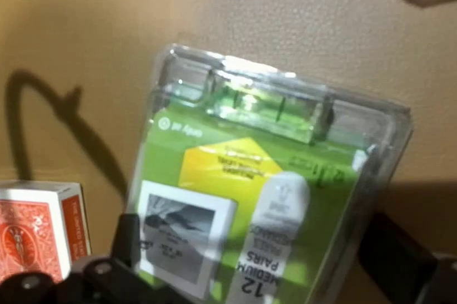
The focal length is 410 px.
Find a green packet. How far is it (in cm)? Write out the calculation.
Location: (271, 148)
Endpoints: (137, 159), (362, 228)
Size in pixels = √((362 - 137)² + (228 - 159)²) = 235 px
True size ≈ 8.9 cm
Distance from the camera = focal length · true size / size in pixels = 410 · 8.9 / 235 = 15.5 cm
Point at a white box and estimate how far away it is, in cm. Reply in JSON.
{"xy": [29, 212], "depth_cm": 20.6}
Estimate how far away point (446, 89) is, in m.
0.137
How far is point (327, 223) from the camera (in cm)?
14.5
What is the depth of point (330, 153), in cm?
14.2
